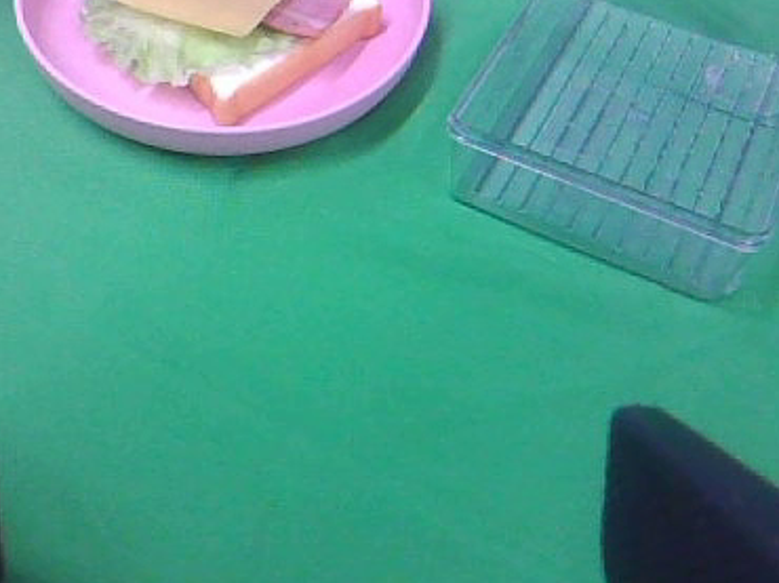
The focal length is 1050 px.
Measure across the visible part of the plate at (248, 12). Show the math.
Actual span ≈ 20.0 cm
Opposite edges: (15, 12), (428, 12)
Span in the image = 428 - 15 = 413 px
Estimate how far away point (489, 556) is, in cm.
36.3
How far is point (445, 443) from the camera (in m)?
0.391
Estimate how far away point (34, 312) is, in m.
0.428
